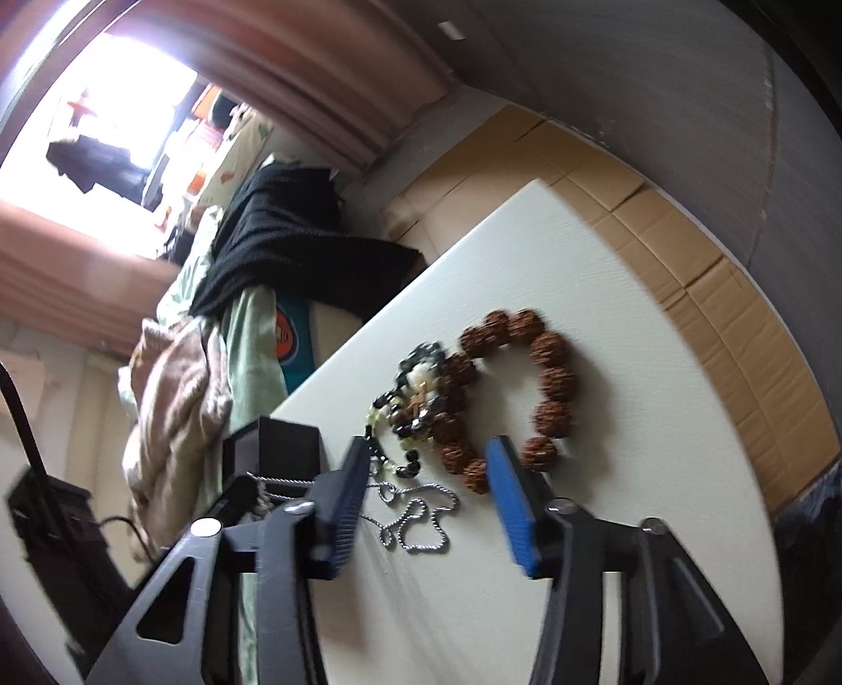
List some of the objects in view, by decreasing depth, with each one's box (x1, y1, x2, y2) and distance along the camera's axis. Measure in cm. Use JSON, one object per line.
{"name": "black cloth", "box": [190, 163, 419, 321], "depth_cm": 67.7}
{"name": "beige blanket", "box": [123, 317, 232, 555], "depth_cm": 47.6}
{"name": "black box", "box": [222, 417, 322, 497], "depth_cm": 22.4}
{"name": "silver chain necklace", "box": [248, 473, 460, 553], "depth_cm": 18.8}

